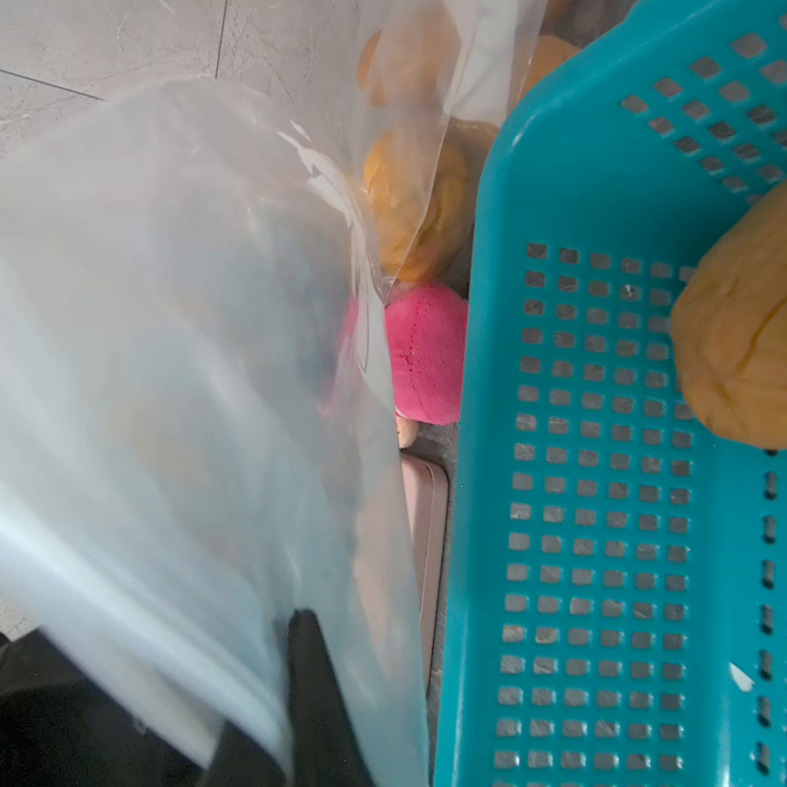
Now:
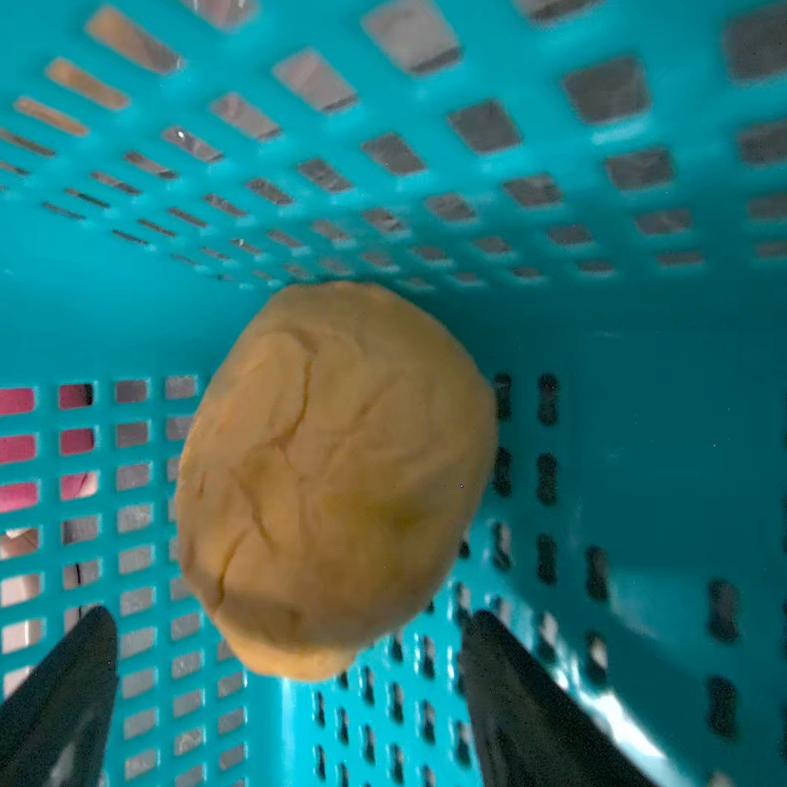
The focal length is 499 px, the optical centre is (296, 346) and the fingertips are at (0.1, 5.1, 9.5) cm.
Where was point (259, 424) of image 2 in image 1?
out of view
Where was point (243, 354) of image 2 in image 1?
[770, 208]
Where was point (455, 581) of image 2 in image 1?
out of view
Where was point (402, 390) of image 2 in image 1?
out of view
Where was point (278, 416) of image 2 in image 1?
out of view
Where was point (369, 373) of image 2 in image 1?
out of view
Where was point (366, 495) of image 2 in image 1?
out of view
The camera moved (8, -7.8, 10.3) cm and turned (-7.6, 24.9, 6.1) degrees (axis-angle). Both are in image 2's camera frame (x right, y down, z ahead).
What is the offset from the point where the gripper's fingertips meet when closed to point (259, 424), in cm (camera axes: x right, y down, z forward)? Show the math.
In image 1: out of view, so can't triangulate
Depth by eye ≈ 9.3 cm
Right of the camera = (x - centre x) × depth / focal length = (259 - 296) × 9.3 / 499 = -0.7 cm
Down from the camera = (y - centre y) × depth / focal length = (424 - 346) × 9.3 / 499 = 1.5 cm
Offset = (right, down, depth) - fingertips = (-0.7, 1.5, 9.3) - (0.1, 5.1, 9.5) = (-0.8, -3.6, -0.2) cm
Between the fingers? no
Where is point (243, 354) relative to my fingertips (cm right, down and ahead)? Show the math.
In image 1: (770, 208)
Lens distortion: small
Corrected for the turn = (770, 208) rotated by (7.6, -24.9, -6.1) degrees = (460, 145)
Shift in x = 460 - 243 = 217 px
Pixels from centre = 460 - 296 = 164 px
Depth = (focal length × move right - pixels from centre × move ahead) / shift = (499 × 8 - 164 × 10.3) / 217 = (3992 - 1689.2) / 217 = 2302.8 / 217 = 10.6 cm
Right of the camera = (x - centre x) × depth / focal length = (243 - 296) × 10.6 / 499 = -1.1 cm
Down from the camera = (y - centre y) × depth / focal length = (354 - 346) × 10.6 / 499 = 0.2 cm
Offset = (right, down, depth) - fingertips = (-1.1, 0.2, 10.6) - (0.1, 5.1, 9.5) = (-1.2, -4.9, 1.1) cm
Between the fingers? no
